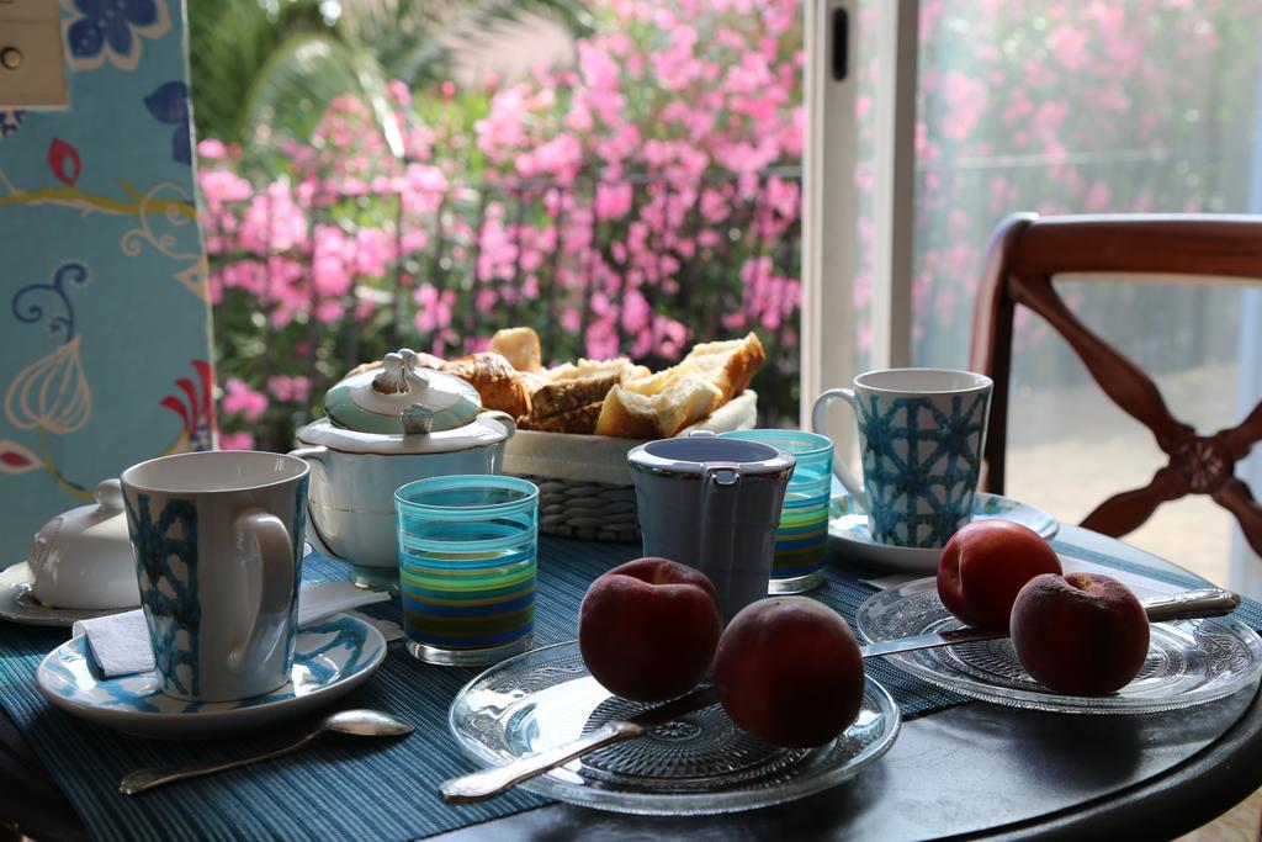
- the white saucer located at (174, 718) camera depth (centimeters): 87.2
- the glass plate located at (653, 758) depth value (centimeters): 84.7
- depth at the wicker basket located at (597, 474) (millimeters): 1174
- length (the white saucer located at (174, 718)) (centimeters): 15.3
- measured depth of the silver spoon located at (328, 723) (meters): 0.888
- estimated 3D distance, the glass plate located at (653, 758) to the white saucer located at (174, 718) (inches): 8.4
